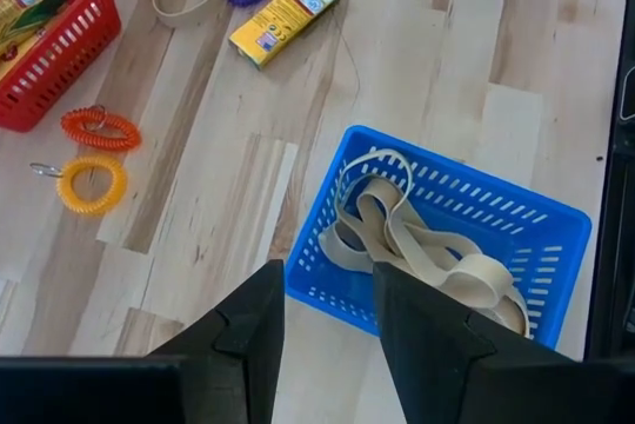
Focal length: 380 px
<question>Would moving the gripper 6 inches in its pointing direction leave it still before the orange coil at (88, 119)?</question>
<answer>Yes.</answer>
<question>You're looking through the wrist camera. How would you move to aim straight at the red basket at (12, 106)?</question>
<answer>8.7 inches to the left, 1.4 inches up.</answer>
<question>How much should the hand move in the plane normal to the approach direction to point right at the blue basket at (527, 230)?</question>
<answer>5.8 inches to the right, 1.6 inches down.</answer>
